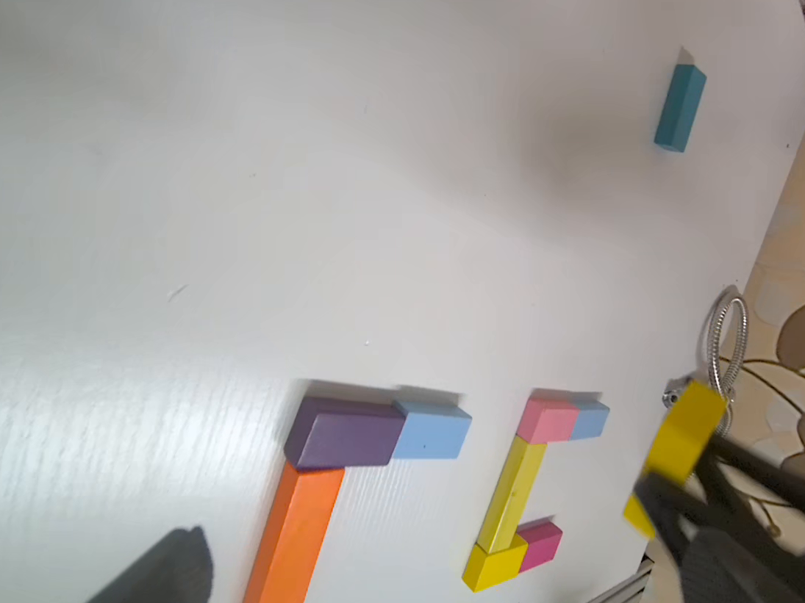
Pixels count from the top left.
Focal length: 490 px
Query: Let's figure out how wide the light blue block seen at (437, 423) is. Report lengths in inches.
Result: 1.3
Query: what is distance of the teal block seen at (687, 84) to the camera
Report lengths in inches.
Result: 15.2
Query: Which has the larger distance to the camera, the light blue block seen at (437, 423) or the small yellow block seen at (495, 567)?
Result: small yellow block
